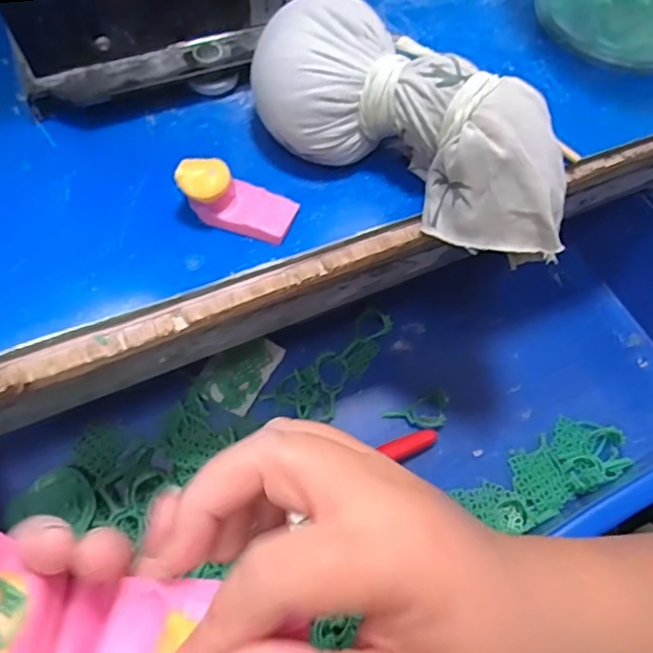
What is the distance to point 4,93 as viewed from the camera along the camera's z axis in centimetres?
25.8

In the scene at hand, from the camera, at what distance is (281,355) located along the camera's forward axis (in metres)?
0.35

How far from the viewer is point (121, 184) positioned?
23.8 centimetres

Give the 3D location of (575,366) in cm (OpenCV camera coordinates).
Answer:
(16.3, 2.6, 35.9)

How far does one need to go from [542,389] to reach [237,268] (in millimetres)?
226

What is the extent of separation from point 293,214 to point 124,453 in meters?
0.18

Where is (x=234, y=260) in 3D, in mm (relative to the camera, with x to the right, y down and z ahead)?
(-37, -26, 225)

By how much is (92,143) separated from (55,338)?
0.09 meters

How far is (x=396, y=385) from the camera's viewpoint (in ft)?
1.14

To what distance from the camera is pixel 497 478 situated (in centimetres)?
33.1

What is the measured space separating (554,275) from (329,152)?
220 mm

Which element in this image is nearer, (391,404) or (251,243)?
(251,243)

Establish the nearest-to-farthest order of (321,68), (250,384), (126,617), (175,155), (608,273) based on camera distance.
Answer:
(126,617) < (321,68) < (175,155) < (250,384) < (608,273)

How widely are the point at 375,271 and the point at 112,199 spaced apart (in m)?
0.12

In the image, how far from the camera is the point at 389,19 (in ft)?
0.96

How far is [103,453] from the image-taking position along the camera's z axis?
0.32 m

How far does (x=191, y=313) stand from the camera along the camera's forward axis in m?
0.22

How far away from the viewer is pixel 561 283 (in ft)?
1.25

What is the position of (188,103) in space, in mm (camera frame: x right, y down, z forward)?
(-63, -103, 261)

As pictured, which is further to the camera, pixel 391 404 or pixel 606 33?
pixel 391 404

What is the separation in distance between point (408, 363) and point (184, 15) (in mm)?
222

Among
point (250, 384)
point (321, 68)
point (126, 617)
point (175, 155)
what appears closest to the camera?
point (126, 617)

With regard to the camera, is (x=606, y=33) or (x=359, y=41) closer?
(x=359, y=41)
